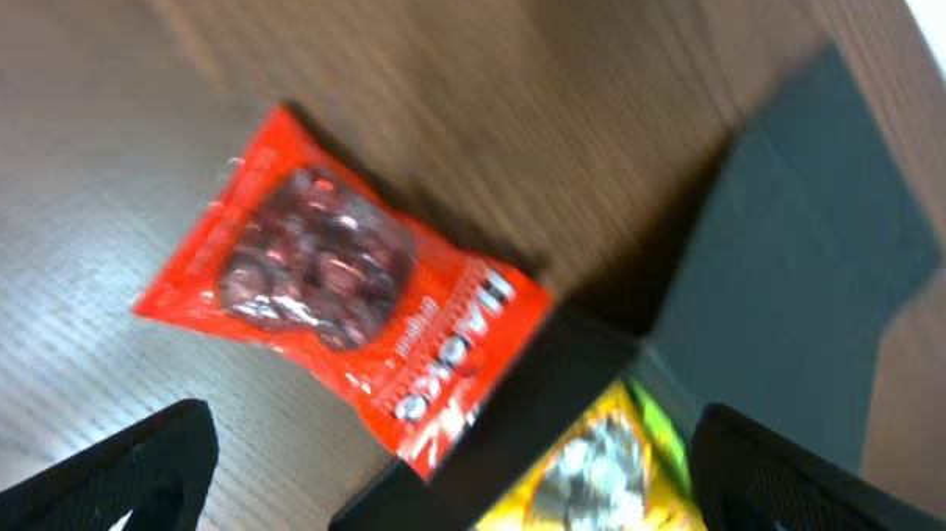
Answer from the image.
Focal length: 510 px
what's the side-to-side gap from the fingers to the red packet
I need it in cm. A rough figure will do. Tell me briefly.
6 centimetres to the left.
would 30 centimetres of forward travel leave the gripper short of the red packet
Write 1 for yes and 0 for no.
0
